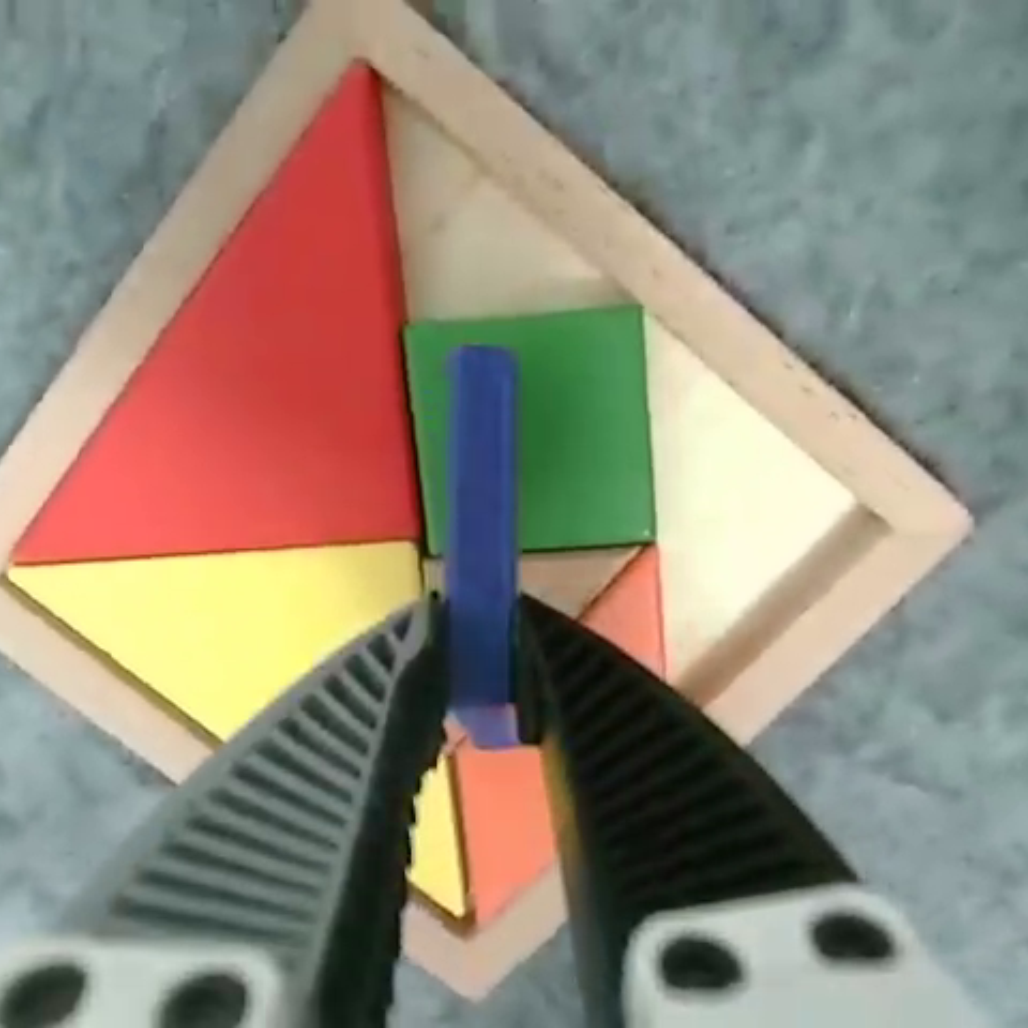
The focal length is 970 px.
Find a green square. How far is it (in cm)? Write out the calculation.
Location: (579, 429)
Endpoints: (523, 314), (541, 554)
Apparent span = √((541 − 523)² + (554 − 314)²) = 241 px
Actual span ≈ 3.6 cm
Depth = focal length × actual span / apparent span = 970 × 3.6 / 241 = 14.5 cm
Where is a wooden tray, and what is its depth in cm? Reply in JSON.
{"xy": [729, 350], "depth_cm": 13.9}
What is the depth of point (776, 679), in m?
0.153
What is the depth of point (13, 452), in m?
0.150
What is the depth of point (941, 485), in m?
0.148
